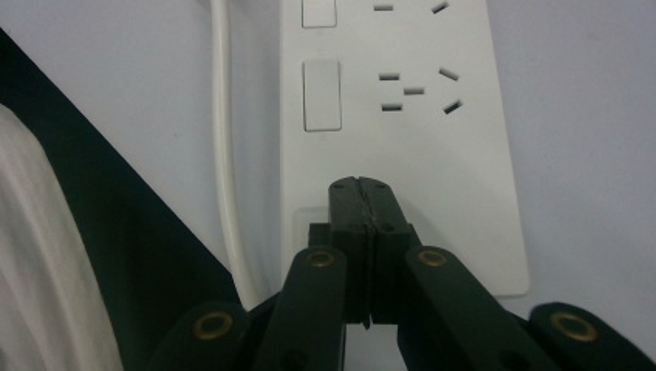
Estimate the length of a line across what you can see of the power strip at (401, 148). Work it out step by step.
Real size ≈ 8.5 cm
Opposite edges: (280, 148), (508, 148)
Apparent size = 508 - 280 = 228 px
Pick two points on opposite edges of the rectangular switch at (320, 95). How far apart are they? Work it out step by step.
Real size ≈ 1.4 cm
Opposite edges: (304, 95), (339, 95)
Apparent size = 339 - 304 = 35 px
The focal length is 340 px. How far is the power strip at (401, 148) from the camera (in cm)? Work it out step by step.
Distance = focal length × real size / apparent size = 340 × 8.5 / 228 = 12.7 cm
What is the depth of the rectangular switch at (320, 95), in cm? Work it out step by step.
Distance = focal length × real size / apparent size = 340 × 1.4 / 35 = 13.6 cm
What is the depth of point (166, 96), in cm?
15.7
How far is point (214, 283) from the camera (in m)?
0.139
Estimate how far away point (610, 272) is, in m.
0.139
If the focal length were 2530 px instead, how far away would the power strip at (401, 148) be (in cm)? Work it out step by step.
Distance = focal length × real size / apparent size = 2530 × 8.5 / 228 = 94.3 cm
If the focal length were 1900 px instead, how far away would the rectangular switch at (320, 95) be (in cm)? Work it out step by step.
Distance = focal length × real size / apparent size = 1900 × 1.4 / 35 = 76.0 cm
